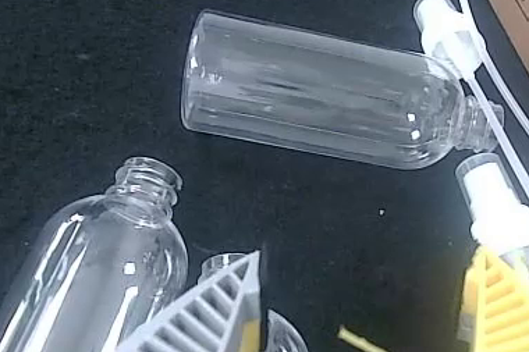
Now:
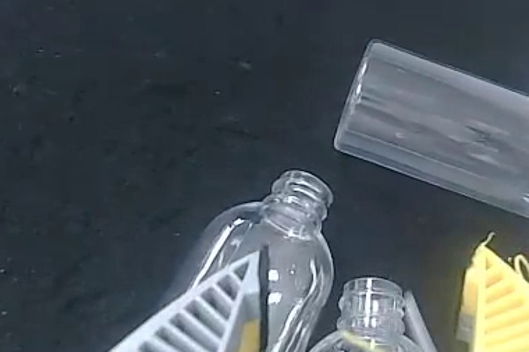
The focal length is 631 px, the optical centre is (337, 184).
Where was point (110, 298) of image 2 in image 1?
out of view
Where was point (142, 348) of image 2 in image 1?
on the gripper
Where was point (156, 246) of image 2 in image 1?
[3, 261]
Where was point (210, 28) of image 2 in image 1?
[43, 21]
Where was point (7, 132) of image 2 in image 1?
out of view
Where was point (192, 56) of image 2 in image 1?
[26, 53]
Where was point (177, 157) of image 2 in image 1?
[18, 163]
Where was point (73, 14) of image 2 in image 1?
out of view
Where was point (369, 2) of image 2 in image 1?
out of view
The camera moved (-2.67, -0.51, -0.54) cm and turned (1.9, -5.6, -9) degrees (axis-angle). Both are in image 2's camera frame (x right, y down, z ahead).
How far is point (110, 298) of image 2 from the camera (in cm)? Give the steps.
In image 1: out of view, so can't triangulate
Depth ≈ 20.2 cm
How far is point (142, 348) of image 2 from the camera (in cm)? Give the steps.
In image 1: it moves with the camera, so can't triangulate
Depth ≈ 9.9 cm
